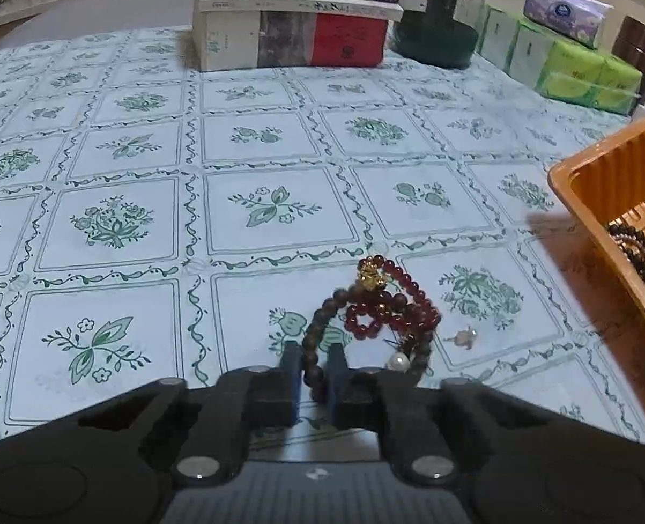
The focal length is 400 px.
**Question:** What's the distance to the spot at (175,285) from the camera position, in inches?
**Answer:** 7.2 inches

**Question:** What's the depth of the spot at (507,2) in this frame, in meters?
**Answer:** 1.177 meters

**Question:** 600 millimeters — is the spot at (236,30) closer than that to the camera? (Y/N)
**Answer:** Y

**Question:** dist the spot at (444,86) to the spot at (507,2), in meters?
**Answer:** 1.238 meters

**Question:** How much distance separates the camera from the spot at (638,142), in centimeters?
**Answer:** 21.4 centimeters

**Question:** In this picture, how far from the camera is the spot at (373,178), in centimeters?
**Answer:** 26.4 centimeters

